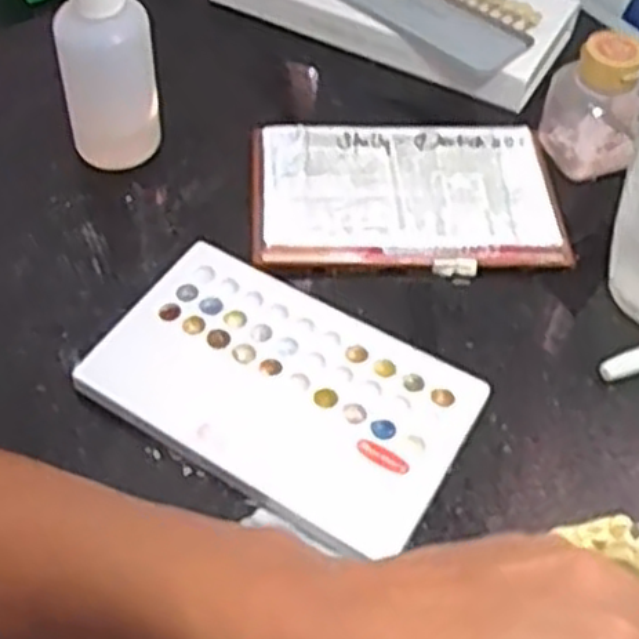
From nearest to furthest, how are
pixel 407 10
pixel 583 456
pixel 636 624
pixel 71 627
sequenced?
pixel 636 624 < pixel 71 627 < pixel 583 456 < pixel 407 10

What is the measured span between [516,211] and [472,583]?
233 millimetres

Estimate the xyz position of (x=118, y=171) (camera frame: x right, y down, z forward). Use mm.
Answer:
(-109, -80, 500)

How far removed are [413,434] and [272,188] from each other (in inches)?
5.87

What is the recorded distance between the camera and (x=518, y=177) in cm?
49.1

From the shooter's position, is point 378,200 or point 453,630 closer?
point 453,630

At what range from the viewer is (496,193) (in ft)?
1.59

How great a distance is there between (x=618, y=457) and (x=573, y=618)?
0.15m

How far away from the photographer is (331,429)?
400 mm

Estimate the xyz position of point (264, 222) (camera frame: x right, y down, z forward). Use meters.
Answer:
(-0.027, -0.047, 0.457)

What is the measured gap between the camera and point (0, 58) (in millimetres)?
569

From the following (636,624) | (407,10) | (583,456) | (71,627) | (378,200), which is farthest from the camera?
(407,10)

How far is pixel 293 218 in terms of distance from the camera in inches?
18.20

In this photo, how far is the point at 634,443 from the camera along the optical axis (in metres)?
0.42

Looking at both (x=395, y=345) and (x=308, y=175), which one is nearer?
(x=395, y=345)

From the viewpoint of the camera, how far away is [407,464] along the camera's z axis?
392 millimetres

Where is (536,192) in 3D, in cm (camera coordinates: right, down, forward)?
(11.0, -6.5, 48.7)

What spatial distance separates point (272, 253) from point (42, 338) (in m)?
0.12

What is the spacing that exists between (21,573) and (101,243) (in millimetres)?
202

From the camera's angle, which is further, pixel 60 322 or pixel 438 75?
pixel 438 75

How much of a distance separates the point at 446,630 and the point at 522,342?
196mm

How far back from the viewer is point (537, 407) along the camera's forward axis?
427 mm

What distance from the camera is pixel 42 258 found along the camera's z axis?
45.5 cm
